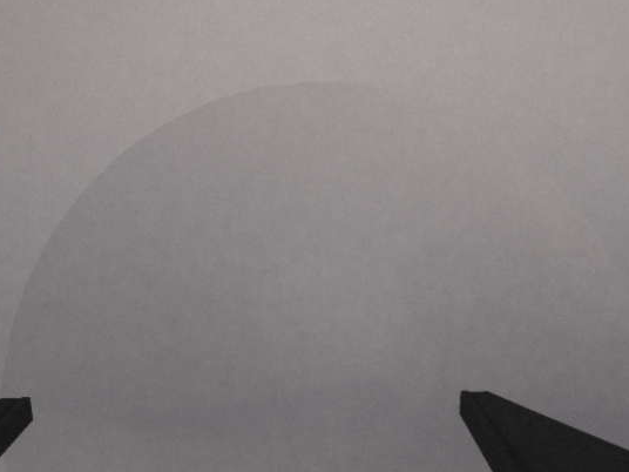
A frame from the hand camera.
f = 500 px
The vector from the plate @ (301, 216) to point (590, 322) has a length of 7.0 centimeters.
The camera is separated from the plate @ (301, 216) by 12.1 centimeters.
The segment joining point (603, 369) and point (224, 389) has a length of 8.6 centimeters.
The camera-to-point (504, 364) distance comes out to 11.4 centimeters.
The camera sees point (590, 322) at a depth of 11.4 centimeters.
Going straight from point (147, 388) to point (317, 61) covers 9.0 centimeters.
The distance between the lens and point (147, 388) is 11.8 centimeters.
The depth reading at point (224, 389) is 11.7 centimeters.
